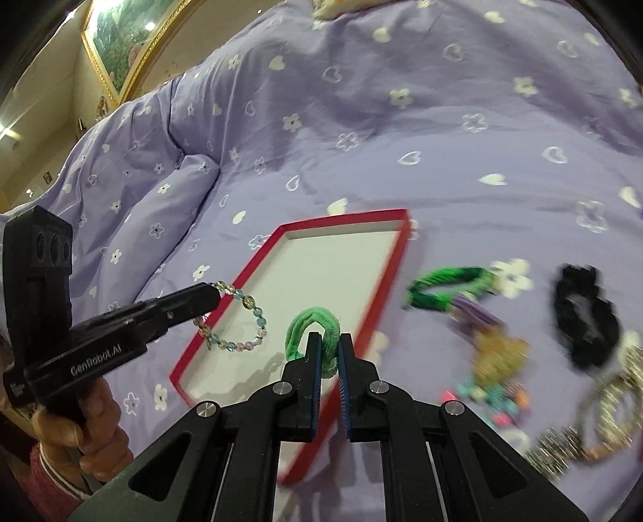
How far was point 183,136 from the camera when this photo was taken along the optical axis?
2.132ft

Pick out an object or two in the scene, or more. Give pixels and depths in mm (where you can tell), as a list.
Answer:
- black scrunchie [585, 317]
- light green hair tie [312, 326]
- beaded bracelet [237, 319]
- bed [362, 121]: 403 mm
- dark green band [446, 287]
- red-rimmed box [392, 277]: 230 mm

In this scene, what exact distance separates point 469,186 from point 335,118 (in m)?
0.306

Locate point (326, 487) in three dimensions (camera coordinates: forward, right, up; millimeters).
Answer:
(122, 0, -144)

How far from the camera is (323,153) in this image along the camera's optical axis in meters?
0.449

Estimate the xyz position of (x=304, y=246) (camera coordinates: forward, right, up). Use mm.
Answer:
(358, -32, 43)

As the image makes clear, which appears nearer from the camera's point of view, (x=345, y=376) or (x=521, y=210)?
(x=345, y=376)

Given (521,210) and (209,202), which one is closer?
(521,210)

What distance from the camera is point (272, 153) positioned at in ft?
1.689

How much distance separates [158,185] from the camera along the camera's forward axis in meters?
0.606

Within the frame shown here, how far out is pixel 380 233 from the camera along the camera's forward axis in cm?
29.9

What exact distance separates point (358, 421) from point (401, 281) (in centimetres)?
18.1

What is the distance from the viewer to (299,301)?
0.280 m

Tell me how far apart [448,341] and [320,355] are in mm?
117

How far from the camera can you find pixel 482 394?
12.5 centimetres

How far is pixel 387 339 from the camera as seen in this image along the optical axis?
0.195m

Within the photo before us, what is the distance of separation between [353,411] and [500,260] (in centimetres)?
20.1

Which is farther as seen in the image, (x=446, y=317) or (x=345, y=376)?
(x=446, y=317)
